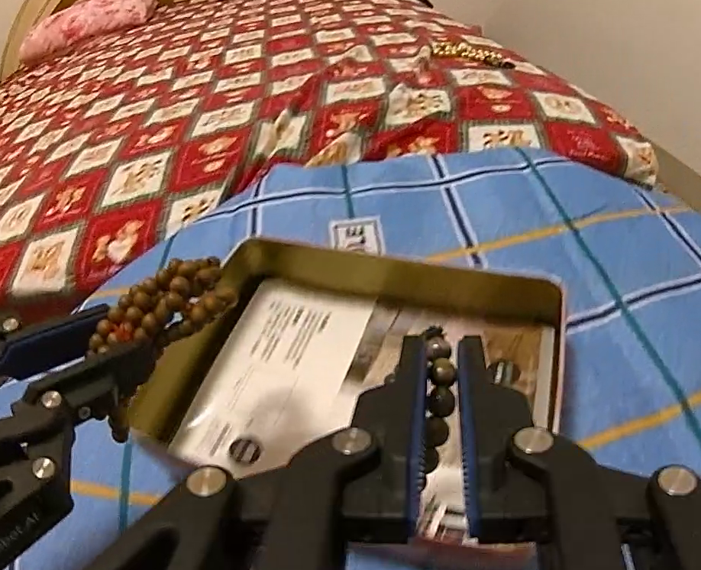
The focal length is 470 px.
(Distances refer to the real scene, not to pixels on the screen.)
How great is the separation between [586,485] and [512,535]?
1.5 centimetres

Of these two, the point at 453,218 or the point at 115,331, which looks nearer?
the point at 115,331

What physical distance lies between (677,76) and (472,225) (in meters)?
1.257

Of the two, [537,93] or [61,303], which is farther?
[537,93]

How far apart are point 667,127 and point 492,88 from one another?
3.505 feet

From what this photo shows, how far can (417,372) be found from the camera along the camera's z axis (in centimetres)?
10.2

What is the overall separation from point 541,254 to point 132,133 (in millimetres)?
550

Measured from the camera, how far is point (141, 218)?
434 millimetres

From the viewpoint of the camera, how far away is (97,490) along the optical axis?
0.732 feet

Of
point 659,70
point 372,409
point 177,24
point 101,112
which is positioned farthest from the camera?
point 177,24

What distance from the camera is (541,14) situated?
1631mm

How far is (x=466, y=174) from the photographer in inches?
14.43

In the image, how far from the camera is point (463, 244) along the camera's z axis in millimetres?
320

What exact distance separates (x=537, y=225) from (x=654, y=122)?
1318 millimetres

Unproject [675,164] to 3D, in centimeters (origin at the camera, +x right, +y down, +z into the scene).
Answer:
(102.3, -36.7, 118.9)

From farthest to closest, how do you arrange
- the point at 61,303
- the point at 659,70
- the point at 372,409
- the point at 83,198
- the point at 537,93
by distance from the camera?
the point at 659,70 > the point at 537,93 > the point at 83,198 > the point at 61,303 > the point at 372,409

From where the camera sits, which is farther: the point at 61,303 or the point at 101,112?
the point at 101,112

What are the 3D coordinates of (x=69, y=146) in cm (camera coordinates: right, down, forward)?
(-44.9, -19.5, 61.5)

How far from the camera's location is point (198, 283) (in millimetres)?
183

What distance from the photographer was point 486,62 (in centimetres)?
62.9

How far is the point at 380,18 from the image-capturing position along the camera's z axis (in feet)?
3.002

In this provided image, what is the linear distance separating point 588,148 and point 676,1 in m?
1.051

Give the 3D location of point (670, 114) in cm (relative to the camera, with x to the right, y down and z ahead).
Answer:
(98.2, -52.0, 113.4)
